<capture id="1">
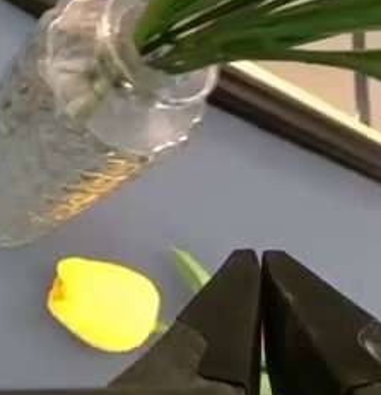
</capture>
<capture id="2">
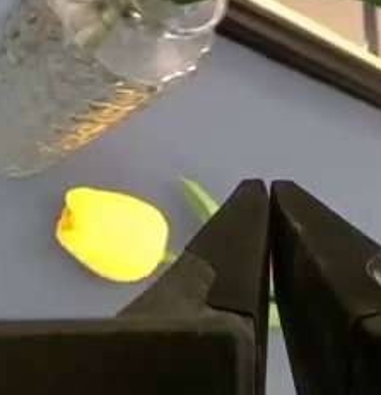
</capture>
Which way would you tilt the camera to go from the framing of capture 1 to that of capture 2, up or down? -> down
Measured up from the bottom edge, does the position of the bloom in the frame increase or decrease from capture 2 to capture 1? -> decrease
